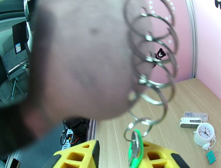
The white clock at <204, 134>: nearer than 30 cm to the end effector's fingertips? No
